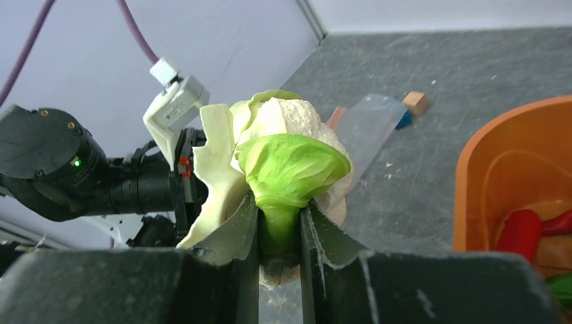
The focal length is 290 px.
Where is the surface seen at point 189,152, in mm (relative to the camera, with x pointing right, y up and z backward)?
(-84, 10, -258)

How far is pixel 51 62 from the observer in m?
0.66

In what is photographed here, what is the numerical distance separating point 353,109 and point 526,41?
1.039 feet

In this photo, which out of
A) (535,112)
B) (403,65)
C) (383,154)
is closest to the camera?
(535,112)

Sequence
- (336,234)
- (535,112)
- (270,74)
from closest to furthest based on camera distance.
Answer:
(336,234) → (535,112) → (270,74)

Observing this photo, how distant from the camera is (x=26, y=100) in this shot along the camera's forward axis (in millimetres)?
659

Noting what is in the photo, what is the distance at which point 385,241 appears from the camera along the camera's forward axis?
16.92 inches

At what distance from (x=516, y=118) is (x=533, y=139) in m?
0.03

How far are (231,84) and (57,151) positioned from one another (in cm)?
74.2

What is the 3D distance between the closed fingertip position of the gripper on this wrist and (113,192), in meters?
0.20

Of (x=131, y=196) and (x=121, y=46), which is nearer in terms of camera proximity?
(x=131, y=196)

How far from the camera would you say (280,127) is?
0.14 m

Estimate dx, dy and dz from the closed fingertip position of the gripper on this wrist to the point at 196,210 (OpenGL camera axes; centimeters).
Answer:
(-8.4, -3.0, -13.6)

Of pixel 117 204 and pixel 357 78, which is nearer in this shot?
pixel 117 204

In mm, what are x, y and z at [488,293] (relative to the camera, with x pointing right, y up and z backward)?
(22, -14, -31)

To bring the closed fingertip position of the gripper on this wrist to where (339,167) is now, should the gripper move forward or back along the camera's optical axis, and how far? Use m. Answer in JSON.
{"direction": "back", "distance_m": 0.025}

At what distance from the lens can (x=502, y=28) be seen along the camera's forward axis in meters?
0.55

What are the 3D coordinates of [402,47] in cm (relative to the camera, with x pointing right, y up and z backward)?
(28.0, 27.5, -69.0)

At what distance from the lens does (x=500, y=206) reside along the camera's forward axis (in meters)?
0.32

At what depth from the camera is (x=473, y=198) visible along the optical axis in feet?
0.83

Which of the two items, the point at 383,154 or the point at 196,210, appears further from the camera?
the point at 383,154

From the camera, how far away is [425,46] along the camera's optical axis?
2.115ft

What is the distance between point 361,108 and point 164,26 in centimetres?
55.3

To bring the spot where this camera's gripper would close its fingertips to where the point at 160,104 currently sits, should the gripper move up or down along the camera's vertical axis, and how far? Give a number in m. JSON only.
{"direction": "up", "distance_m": 0.063}

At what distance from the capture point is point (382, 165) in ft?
1.70

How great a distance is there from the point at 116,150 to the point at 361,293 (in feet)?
2.94

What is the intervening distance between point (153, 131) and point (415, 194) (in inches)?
15.03
